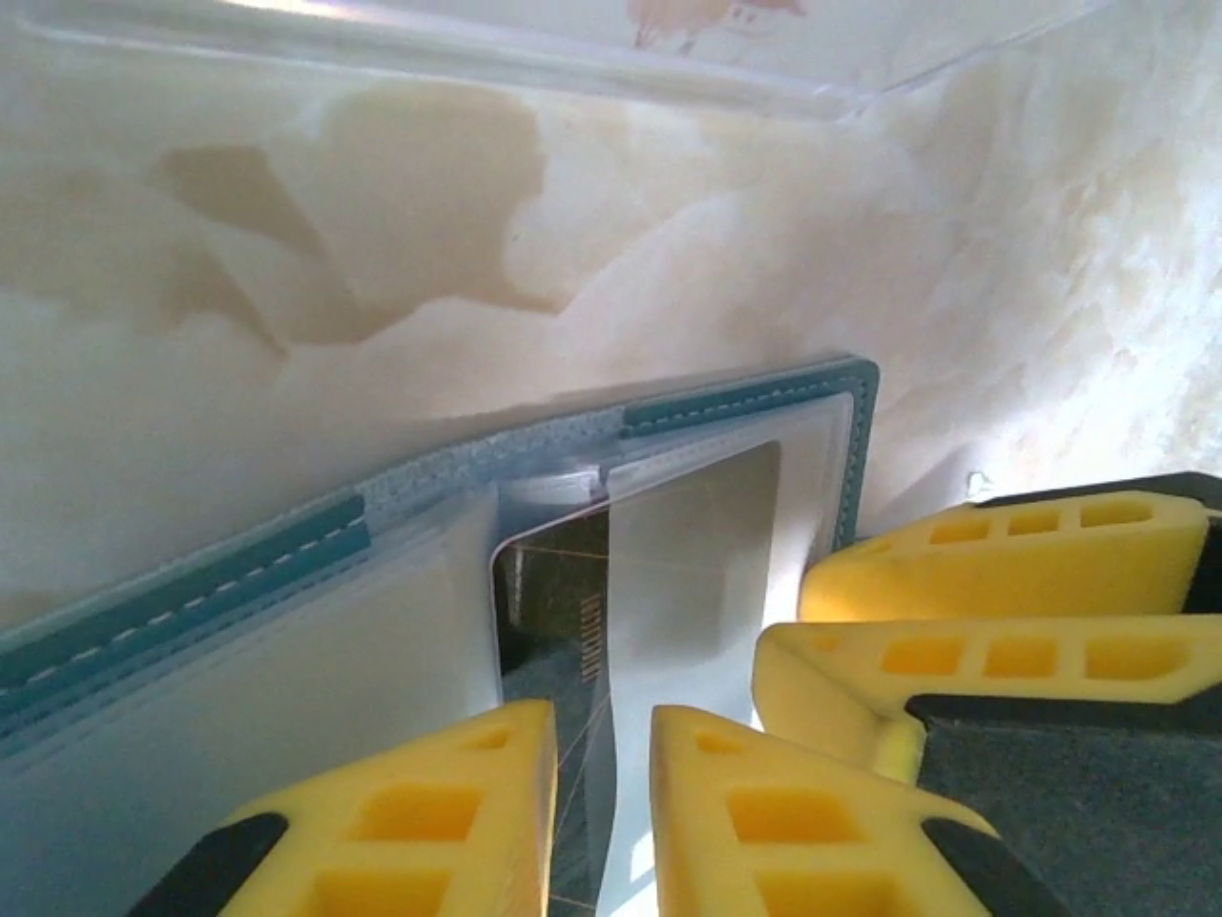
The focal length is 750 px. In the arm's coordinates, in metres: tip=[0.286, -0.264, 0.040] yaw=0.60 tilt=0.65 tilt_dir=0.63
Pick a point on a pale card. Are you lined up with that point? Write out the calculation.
Pale card: pixel (697, 556)
Where the gripper would land if lowered straight down: (517, 653)
Gap right in the image ≈ 0.035 m
Gap up in the image ≈ 0.003 m
Image right, in the arm's axes = (cos(yaw), sin(yaw)) = (cos(0.60), sin(0.60)) = (0.825, 0.565)
Image up, in the arm's axes = (-sin(yaw), cos(yaw)) = (-0.565, 0.825)
Move = gap right · image right + gap up · image up = 0.035 · (0.825, 0.565) + 0.003 · (-0.565, 0.825) = (0.027, 0.022) m
Target = tip + move = (0.286, -0.264) + (0.027, 0.022) = (0.313, -0.242) m
Distance to move = √(0.027² + 0.022²) = 0.035 m
Lined up (within 0.02 m)? 0.035 ≥ 0.02, so no
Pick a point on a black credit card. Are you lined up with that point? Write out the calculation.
Black credit card: pixel (554, 614)
Where the gripper would land if lowered straight down: (517, 653)
Gap right in the image ≈ 0.006 m
Gap up in the image ≈ 0.004 m
Image right, in the arm's axes = (cos(yaw), sin(yaw)) = (cos(0.60), sin(0.60)) = (0.825, 0.565)
Image up, in the arm's axes = (-sin(yaw), cos(yaw)) = (-0.565, 0.825)
Move = gap right · image right + gap up · image up = 0.006 · (0.825, 0.565) + 0.004 · (-0.565, 0.825) = (0.003, 0.007) m
Target = tip + move = (0.286, -0.264) + (0.003, 0.007) = (0.289, -0.257) m
Distance to move = √(0.003² + 0.007²) = 0.008 m
Lined up (within 0.02 m)? 0.008 < 0.02, so yes
